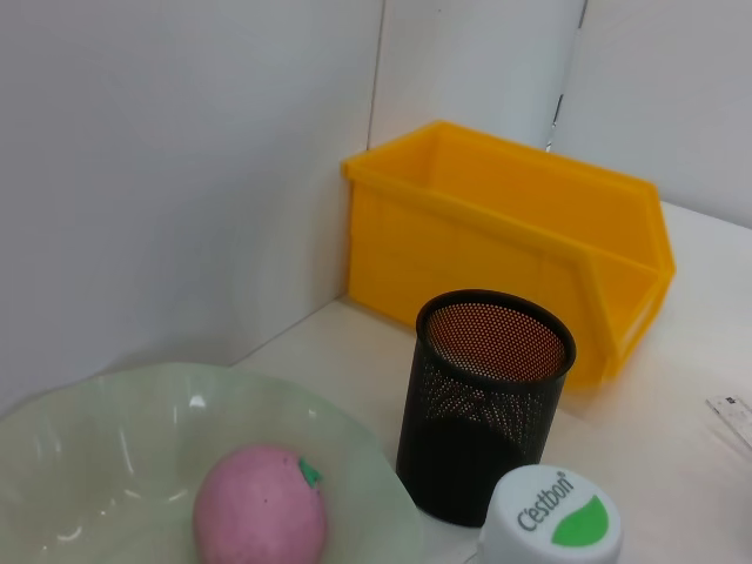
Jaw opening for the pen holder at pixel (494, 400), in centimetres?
7.6 cm.
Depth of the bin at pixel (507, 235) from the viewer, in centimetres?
45.5 cm.
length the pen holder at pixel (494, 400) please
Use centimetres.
12.9 cm.
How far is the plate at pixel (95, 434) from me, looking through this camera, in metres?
0.368 m.
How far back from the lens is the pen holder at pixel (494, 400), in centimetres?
34.3 cm.
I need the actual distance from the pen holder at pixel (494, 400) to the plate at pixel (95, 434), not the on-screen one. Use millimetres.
202 mm.
